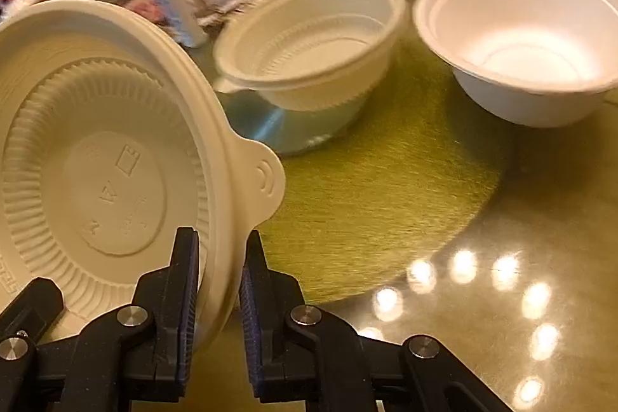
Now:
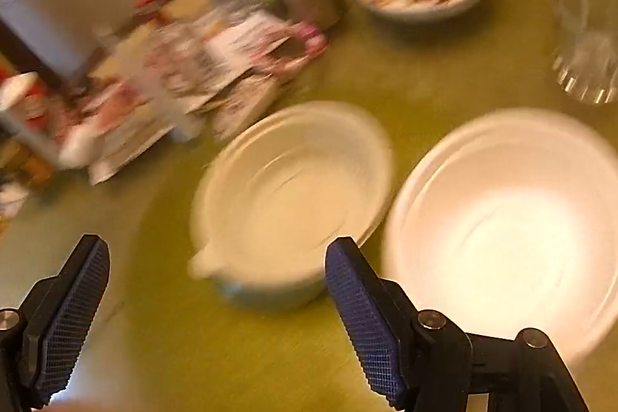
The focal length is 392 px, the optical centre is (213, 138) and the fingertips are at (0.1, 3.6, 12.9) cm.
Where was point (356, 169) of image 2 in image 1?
[369, 25]
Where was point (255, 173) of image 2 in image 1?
[273, 37]
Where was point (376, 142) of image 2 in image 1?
out of view
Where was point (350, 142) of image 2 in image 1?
[363, 3]
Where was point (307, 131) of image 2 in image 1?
[323, 2]
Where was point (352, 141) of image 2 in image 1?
out of view
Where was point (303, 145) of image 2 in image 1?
[318, 18]
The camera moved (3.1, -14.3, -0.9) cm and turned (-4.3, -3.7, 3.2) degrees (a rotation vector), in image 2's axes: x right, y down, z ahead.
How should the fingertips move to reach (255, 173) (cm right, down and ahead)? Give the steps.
Match in image 1: (273, 37)
Lens distortion: small
Corrected for the turn = (273, 37) rotated by (4.3, 3.7, -3.2) degrees = (294, -1)
Shift in y = -1 − 173 = -174 px
Pixels from centre = -1 − 138 = -139 px
Depth = (focal length × move down − pixels from centre × move ahead) ÷ shift = (392 × (-14.3) − (-139) × (-0.9)) ÷ (-174) = (-5605.6 − 125.1) ÷ (-174) = -5730.7 ÷ (-174) = 32.9 cm
Right of the camera = (x − centre x) × depth ÷ focal length = (255 − 213) × 32.9 ÷ 392 = 3.5 cm
Down from the camera = (y − centre y) × depth ÷ focal length = (173 − 138) × 32.9 ÷ 392 = 2.9 cm
Offset = (right, down, depth) − fingertips = (3.5, 2.9, 32.9) − (0.1, 3.6, 12.9) = (3.4, -0.7, 20.0) cm
Between the fingers? no
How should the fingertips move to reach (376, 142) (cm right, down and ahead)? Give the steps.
Match in image 1: out of view, so can't triangulate
Depth by eye ≈ 24.7 cm
Right of the camera ≈ 10.9 cm
Down from the camera ≈ 0.2 cm
Offset = (right, down, depth) − fingertips = (10.9, 0.2, 24.7) − (0.1, 3.6, 12.9) = (10.8, -3.4, 11.8) cm
Between the fingers? no
